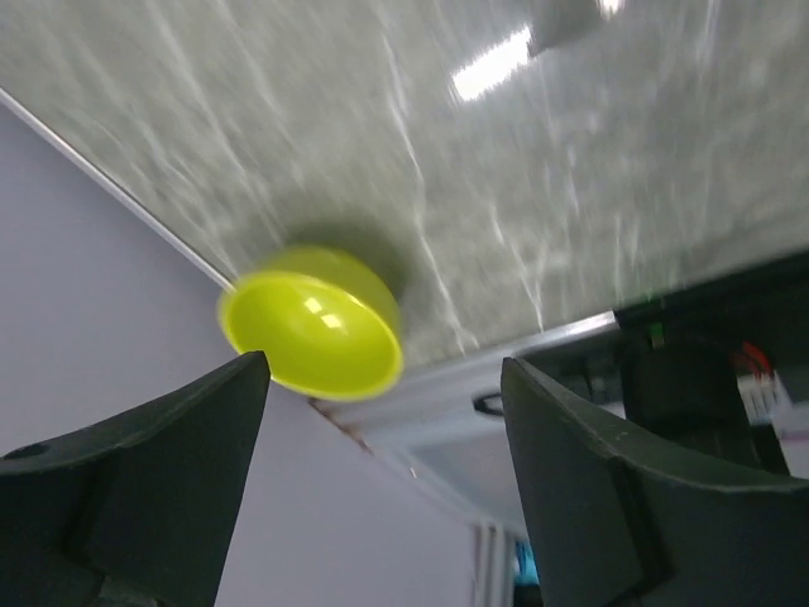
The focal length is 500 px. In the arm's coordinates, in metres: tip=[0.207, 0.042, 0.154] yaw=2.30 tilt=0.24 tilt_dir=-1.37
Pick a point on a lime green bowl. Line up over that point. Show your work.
Lime green bowl: at (321, 315)
Where the gripper would land: (454, 149)
Offset right in the image ≈ -0.080 m
Offset up in the image ≈ -0.121 m
Image right, in the arm's axes = (cos(yaw), sin(yaw)) = (cos(2.30), sin(2.30)) = (-0.666, 0.746)
Image up, in the arm's axes = (-sin(yaw), cos(yaw)) = (-0.746, -0.666)
Move = offset right × image right + offset up × image up = -0.080 × (-0.666, 0.746) + (-0.121) × (-0.746, -0.666) = (0.144, 0.021) m
Goal = tip + move = (0.207, 0.042) + (0.144, 0.021) = (0.351, 0.063) m
Length of the move = √(0.144² + 0.021²) = 0.146 m
Lined up already (within 0.02 m)? 0.146 ≥ 0.02, so no
